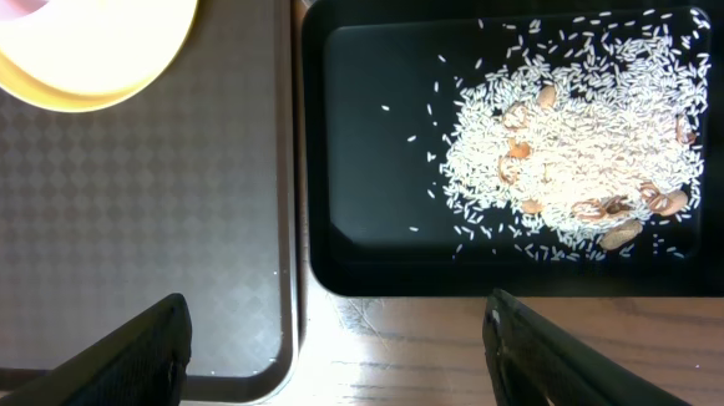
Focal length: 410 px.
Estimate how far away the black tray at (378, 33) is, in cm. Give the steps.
Real size ≈ 27.0 cm
Opposite edges: (305, 130), (723, 130)
Size in the image = 723 - 305 = 418 px
Distance from the camera = focal length * real size / size in the image = 410 * 27.0 / 418 = 26.5 cm
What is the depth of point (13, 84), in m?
0.29
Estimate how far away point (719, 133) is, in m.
0.26
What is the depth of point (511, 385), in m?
0.09
